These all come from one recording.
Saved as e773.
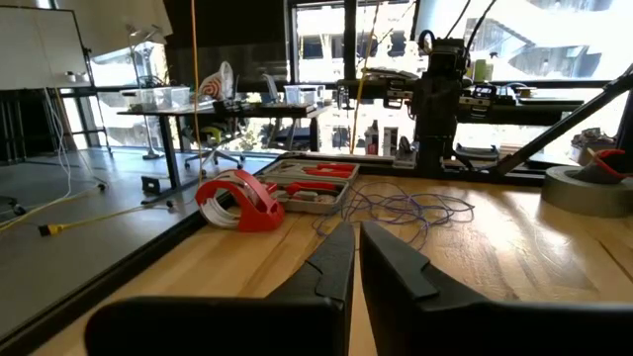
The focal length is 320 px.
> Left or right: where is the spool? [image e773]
right
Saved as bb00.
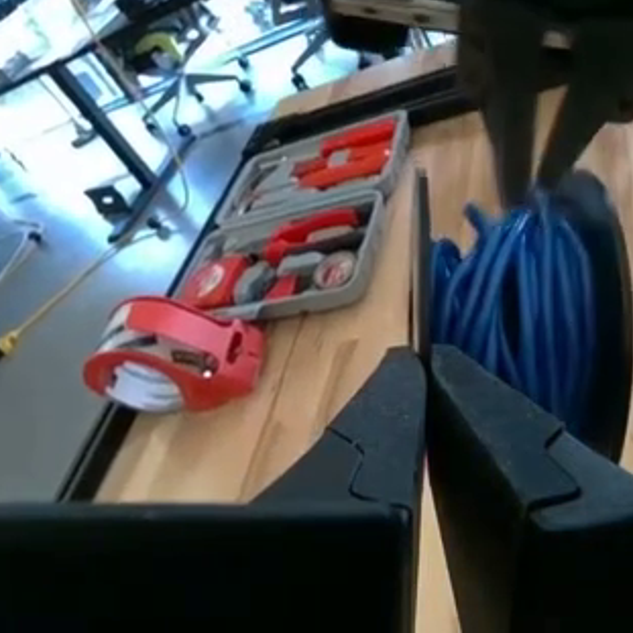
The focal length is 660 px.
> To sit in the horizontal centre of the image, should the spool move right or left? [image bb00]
right
